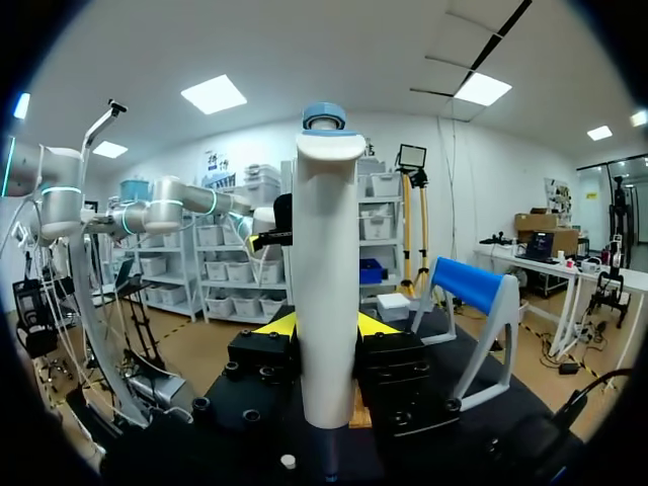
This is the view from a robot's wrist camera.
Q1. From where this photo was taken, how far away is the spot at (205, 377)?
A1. Approx. 121 centimeters

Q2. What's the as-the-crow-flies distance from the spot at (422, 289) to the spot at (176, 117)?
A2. Approx. 368 centimeters

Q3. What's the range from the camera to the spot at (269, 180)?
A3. Approx. 219 centimeters

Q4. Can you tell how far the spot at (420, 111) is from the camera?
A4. Approx. 237 centimeters

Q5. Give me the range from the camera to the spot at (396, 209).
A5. Approx. 239 centimeters

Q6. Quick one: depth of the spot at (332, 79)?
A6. Approx. 179 centimeters

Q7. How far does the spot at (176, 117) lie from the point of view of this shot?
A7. Approx. 196 centimeters

